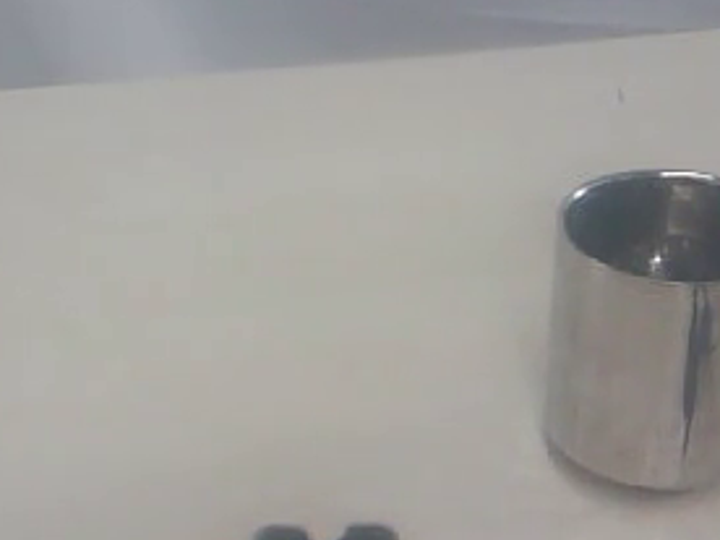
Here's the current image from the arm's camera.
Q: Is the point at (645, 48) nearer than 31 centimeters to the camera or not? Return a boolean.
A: false
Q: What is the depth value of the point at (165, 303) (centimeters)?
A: around 50.5 centimeters
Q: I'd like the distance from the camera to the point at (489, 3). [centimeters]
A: around 79.7 centimeters
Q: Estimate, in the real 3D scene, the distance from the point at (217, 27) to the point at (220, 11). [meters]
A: around 0.010 meters
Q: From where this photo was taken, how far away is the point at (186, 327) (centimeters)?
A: around 49.0 centimeters
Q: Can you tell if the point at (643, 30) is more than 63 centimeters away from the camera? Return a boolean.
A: true
